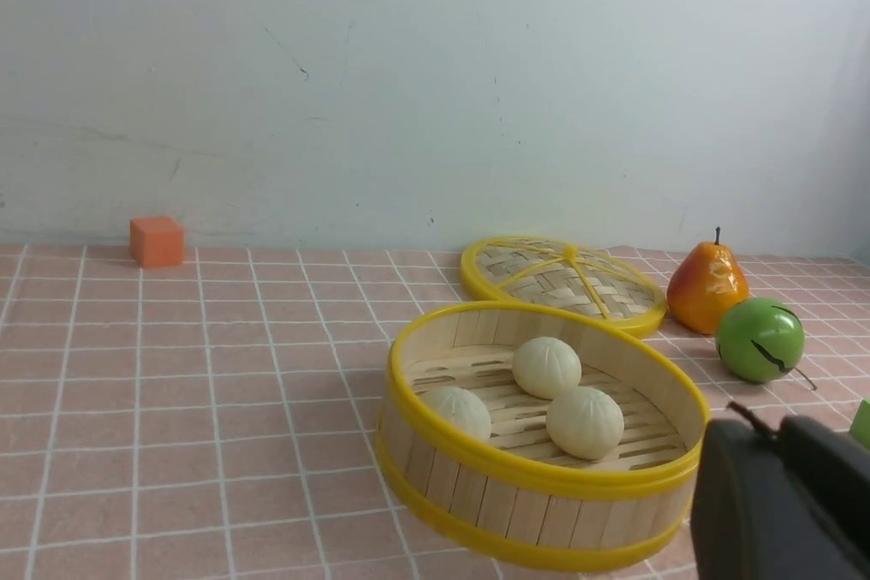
how wide would u say the green fruit seen at (761, 334) is
Measure in cm. Leave out the unit.

7.5

How far off is the basket seen at (533, 270) from whoever took this picture? Measure in cm. Leave out the unit.

83.5

